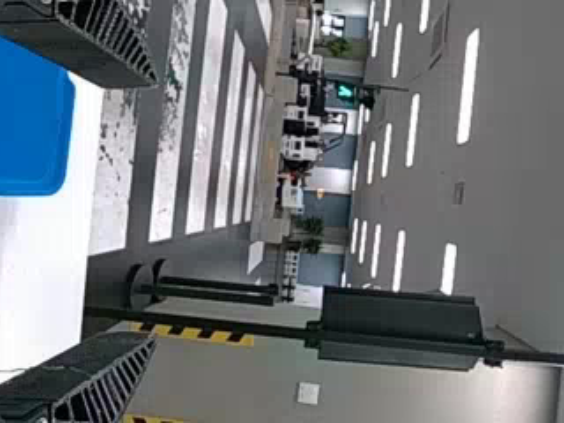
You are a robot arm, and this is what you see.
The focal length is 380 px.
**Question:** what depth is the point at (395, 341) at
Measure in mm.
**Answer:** 1557 millimetres

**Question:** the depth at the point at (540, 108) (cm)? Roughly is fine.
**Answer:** 267 centimetres

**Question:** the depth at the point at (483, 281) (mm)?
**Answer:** 3309 millimetres

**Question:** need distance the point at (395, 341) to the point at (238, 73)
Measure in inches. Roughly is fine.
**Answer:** 152 inches

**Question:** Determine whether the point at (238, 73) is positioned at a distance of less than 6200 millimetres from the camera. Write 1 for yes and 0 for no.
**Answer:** 1

